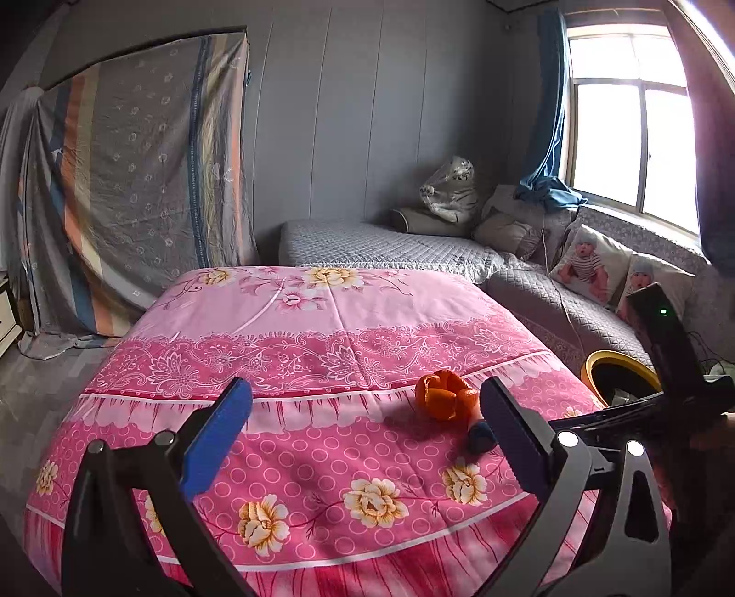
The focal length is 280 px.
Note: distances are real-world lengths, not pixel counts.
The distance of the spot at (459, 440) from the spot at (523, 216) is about 1874 millimetres.
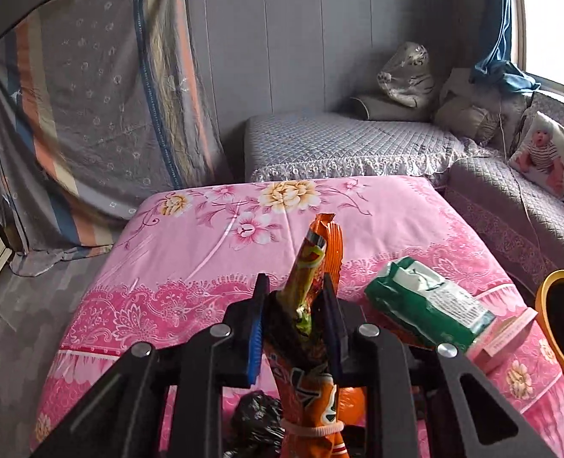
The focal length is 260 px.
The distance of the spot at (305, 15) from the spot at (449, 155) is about 1332 millimetres.
